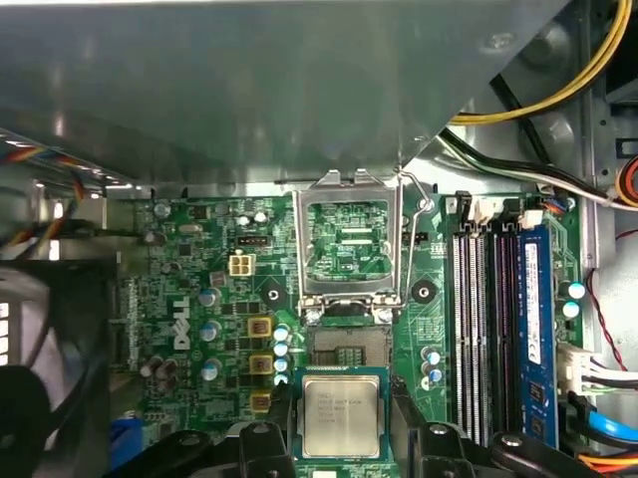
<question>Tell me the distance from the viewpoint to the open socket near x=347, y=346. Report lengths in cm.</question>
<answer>The depth is 19.4 cm.</answer>
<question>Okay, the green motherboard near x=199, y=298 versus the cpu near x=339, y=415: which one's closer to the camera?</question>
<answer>The cpu sits closer.</answer>
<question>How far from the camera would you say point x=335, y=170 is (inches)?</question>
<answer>That's 6.7 in.</answer>
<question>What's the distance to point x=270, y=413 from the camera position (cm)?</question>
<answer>Roughly 12.7 cm.</answer>
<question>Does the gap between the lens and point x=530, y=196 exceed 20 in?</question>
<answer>no</answer>
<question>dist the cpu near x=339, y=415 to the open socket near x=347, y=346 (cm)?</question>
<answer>My estimate is 4.8 cm.</answer>
